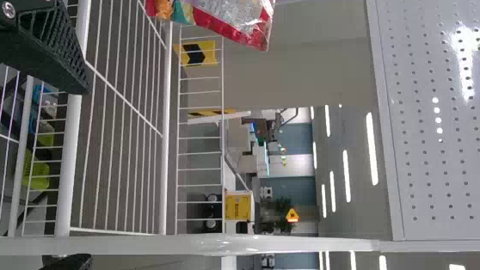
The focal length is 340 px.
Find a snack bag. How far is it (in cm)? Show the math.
Location: (229, 2)
Edge pixels: (146, 1), (273, 9)
Span in pixels = sqrt((273 - 146)^2 + (9 - 1)^2) = 127 px
True span: about 20.7 cm
Distance from the camera = focal length * true span / span in pixels = 340 * 20.7 / 127 = 55.4 cm
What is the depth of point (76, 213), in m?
0.323
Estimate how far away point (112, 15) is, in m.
0.407
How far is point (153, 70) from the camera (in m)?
0.542
